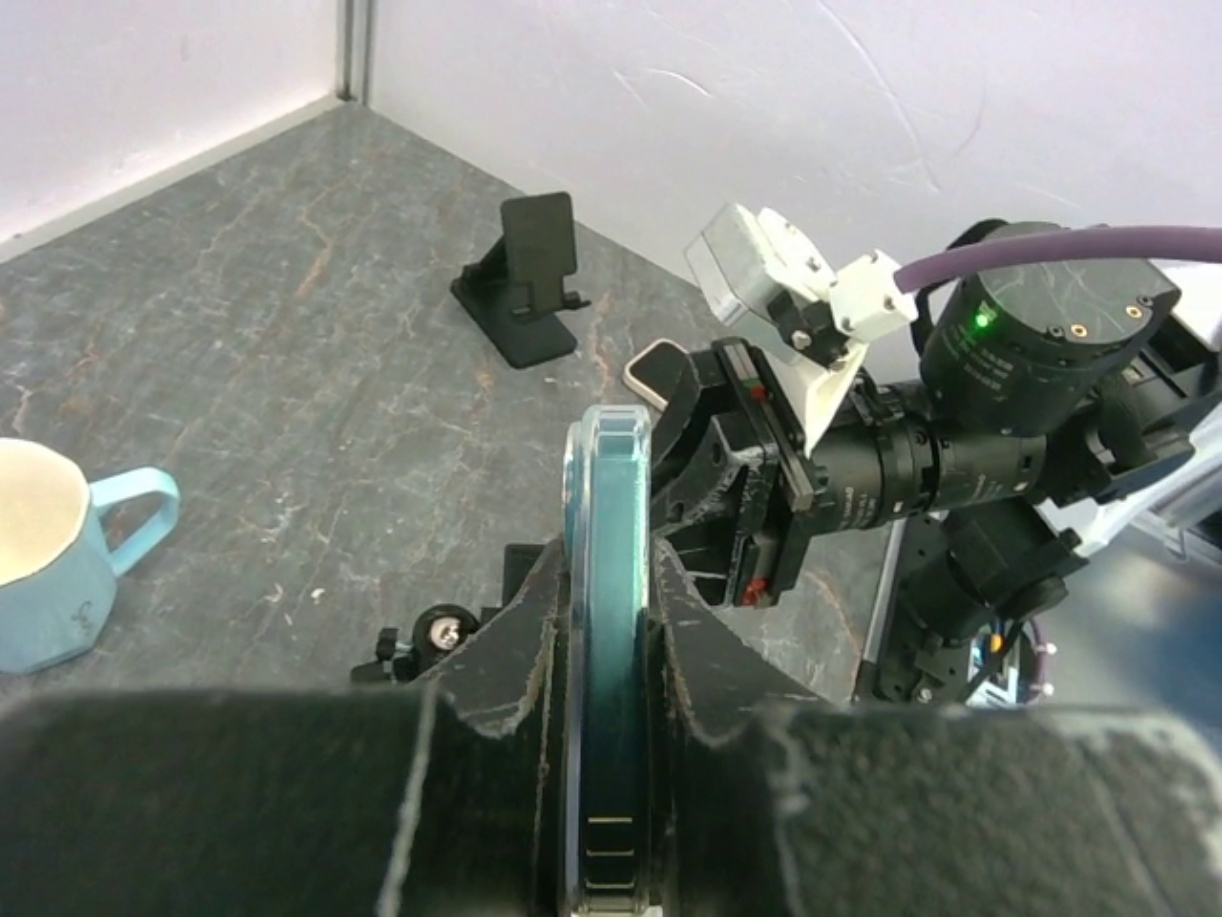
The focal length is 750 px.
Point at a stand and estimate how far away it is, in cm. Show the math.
Position in the image: (520, 277)
Edge pixels: (503, 203), (532, 364)
Apparent size = sqrt((532 - 503)**2 + (364 - 203)**2) = 164 px
Physical size ~ 13.7 cm
Distance = focal length * physical size / apparent size = 750 * 13.7 / 164 = 62.7 cm
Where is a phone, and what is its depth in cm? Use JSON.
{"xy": [652, 373], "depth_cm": 67.7}
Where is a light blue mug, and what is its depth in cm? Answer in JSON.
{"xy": [62, 572], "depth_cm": 33.5}
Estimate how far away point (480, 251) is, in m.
0.725
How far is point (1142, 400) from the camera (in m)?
0.292
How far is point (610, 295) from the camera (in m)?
0.744
